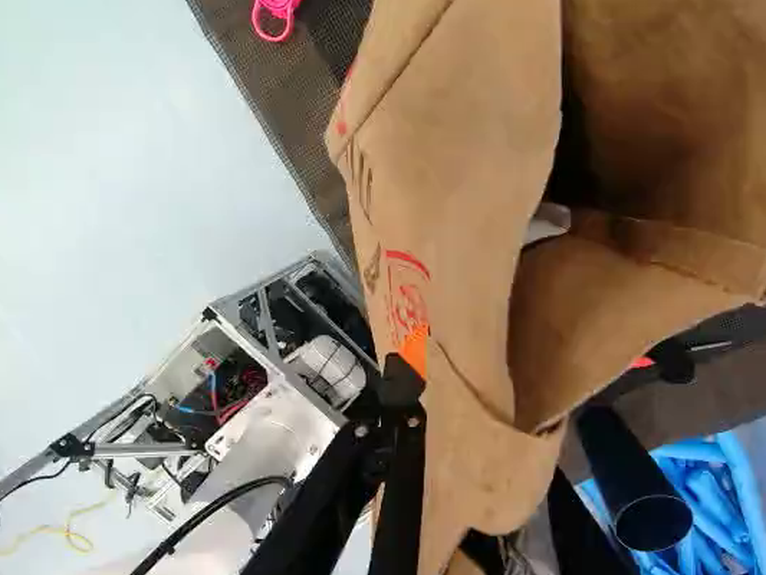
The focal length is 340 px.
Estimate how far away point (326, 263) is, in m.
1.107
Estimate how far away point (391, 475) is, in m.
0.108
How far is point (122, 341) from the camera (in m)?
1.271
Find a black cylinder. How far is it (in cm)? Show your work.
Position in the image: (648, 512)
Edge pixels: (603, 497), (653, 459)
Span in pixels = sqrt((653 - 603)^2 + (497 - 459)^2) = 63 px
True span: about 7.8 cm
Distance from the camera = focal length * true span / span in pixels = 340 * 7.8 / 63 = 42.1 cm
